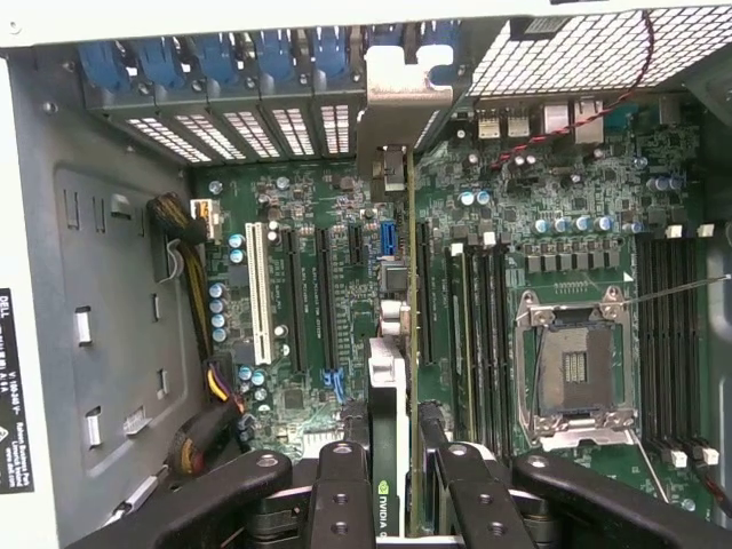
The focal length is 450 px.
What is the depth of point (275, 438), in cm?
28.6
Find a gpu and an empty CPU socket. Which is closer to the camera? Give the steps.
Gpu: at (390, 400), depth ≈ 13.5 cm
Empty CPU socket: at (574, 365), depth ≈ 28.9 cm
Comparison: 13.5 < 28.9
Closer to the camera: gpu
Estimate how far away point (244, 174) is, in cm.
27.9
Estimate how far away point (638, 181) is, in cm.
28.7
